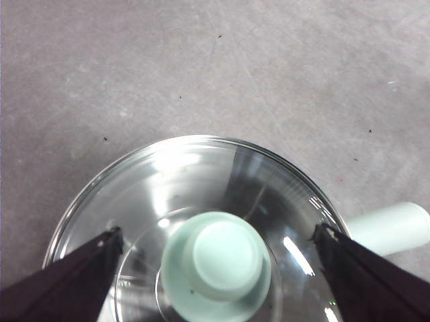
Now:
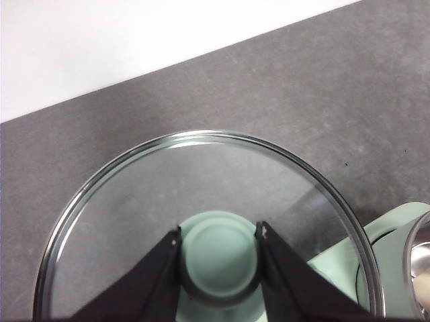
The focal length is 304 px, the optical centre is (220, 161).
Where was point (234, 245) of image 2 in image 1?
moved
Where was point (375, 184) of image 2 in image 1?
hidden
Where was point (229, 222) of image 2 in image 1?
moved
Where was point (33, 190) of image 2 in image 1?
out of view
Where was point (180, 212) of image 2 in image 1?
out of view
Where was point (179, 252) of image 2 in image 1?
on the gripper
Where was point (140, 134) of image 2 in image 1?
out of view
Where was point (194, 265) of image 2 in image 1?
moved
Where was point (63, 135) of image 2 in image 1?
out of view
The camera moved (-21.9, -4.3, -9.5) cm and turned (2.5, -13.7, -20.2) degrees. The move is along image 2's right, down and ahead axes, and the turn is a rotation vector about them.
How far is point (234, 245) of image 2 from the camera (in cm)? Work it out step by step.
In image 1: it moved, so can't triangulate
Estimated depth ≈ 10.4 cm
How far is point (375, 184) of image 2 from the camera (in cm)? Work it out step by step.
In image 1: hidden, so can't triangulate
Estimated depth ≈ 44.4 cm
